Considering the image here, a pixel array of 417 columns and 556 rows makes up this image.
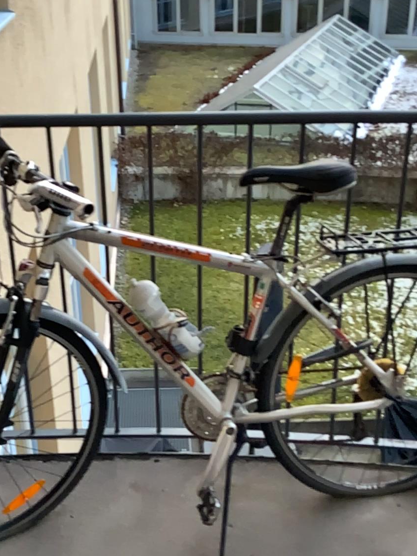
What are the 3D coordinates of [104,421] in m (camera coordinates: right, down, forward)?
(-0.31, 0.42, 2.30)

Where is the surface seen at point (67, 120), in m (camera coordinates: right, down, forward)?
(-0.33, -0.37, 1.84)

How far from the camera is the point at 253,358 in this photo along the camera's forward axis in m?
2.01

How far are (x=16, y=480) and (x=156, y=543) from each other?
47 centimetres

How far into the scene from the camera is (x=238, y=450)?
2.27 meters

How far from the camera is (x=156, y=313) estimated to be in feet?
6.31

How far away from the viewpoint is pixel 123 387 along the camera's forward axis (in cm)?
240

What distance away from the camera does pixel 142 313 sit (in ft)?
6.25

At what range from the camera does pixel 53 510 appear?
82.2 inches

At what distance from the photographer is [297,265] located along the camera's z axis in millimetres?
1947

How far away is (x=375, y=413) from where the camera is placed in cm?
234

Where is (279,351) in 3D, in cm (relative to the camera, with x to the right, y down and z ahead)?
(18, 19, 202)

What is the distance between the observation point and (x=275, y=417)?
6.99 feet
